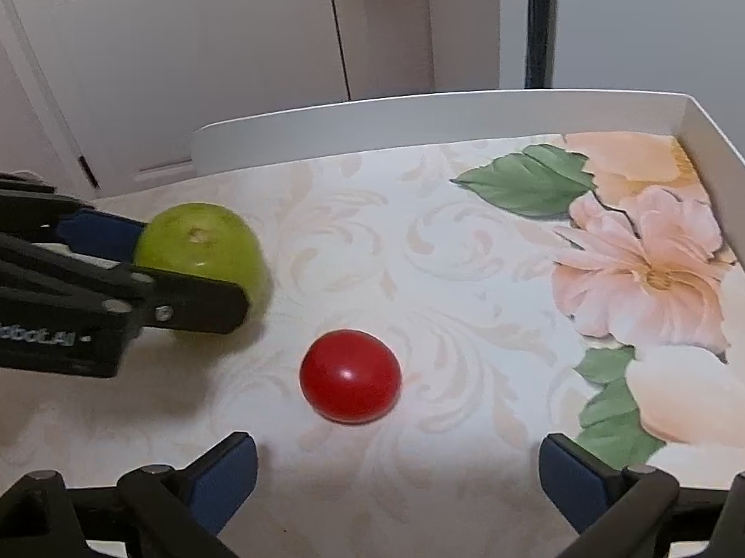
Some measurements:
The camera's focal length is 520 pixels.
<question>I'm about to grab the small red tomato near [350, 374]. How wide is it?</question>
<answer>About 3.4 cm, judging by the image.</answer>
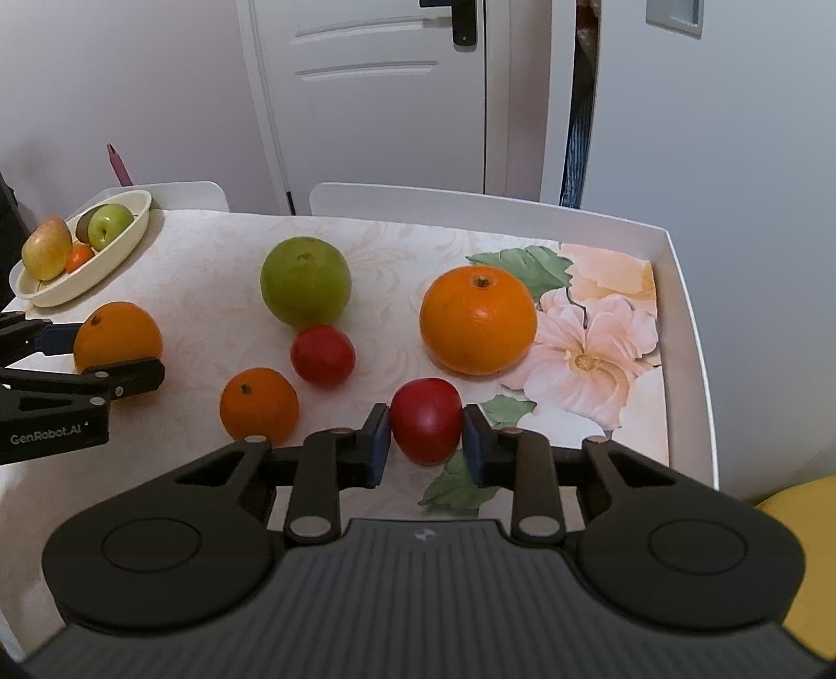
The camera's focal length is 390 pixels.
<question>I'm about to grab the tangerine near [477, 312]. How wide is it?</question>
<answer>About 5.6 cm, judging by the image.</answer>
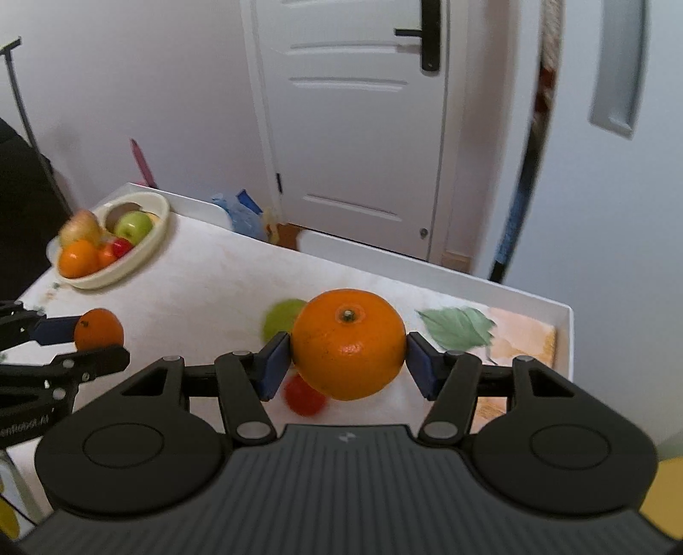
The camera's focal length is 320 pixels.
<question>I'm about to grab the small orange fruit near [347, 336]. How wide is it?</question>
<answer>About 4.7 cm, judging by the image.</answer>
